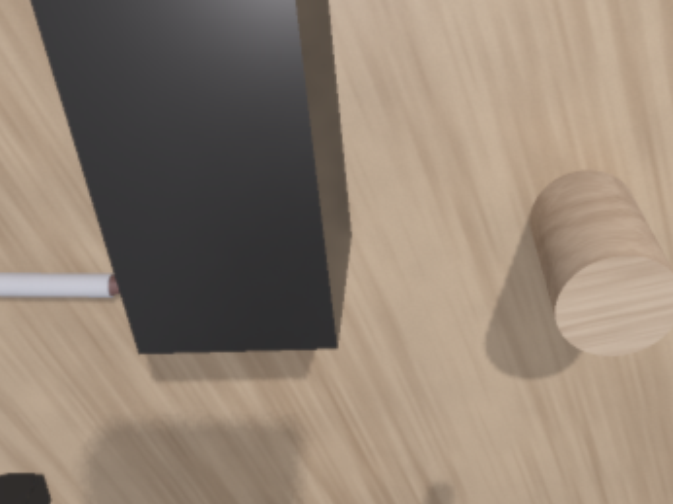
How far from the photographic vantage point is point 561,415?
27.0 cm

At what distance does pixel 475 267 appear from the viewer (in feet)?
0.78

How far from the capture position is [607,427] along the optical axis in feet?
0.89

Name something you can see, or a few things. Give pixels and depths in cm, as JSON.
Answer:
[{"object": "cylinder", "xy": [603, 265], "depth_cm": 17.9}, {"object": "block", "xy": [205, 119], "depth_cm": 15.7}]

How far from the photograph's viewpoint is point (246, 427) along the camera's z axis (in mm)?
285

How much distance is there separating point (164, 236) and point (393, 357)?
113mm

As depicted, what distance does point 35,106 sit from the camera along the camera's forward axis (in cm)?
22.0

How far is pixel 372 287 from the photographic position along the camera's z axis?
245 millimetres

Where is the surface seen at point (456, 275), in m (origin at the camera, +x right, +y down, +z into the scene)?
(0.039, 0.008, 0.240)

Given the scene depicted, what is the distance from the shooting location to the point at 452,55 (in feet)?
0.66

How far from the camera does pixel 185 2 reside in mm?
144

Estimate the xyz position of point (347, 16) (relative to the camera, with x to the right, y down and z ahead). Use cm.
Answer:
(0.3, -6.3, 19.8)
